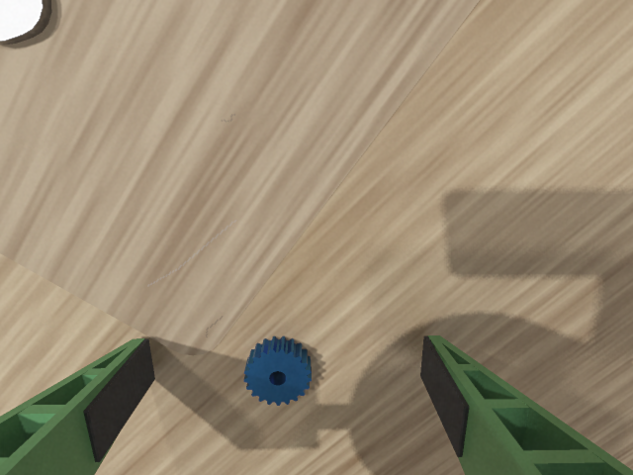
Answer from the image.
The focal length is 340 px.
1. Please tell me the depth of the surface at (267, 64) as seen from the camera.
Approximately 88 mm
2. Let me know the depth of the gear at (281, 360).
Approximately 107 mm
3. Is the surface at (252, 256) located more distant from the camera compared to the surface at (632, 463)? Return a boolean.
False
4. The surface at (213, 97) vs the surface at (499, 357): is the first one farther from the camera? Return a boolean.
False
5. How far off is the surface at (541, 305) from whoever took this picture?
Approximately 112 mm
